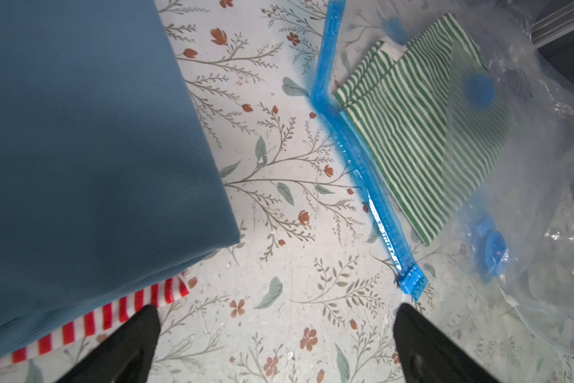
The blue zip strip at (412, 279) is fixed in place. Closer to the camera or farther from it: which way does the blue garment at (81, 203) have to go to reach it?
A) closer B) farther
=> B
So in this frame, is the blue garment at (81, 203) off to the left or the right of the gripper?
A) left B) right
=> A
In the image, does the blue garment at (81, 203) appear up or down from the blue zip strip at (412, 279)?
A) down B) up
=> B
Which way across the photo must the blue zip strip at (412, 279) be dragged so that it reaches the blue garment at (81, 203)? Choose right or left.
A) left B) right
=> A
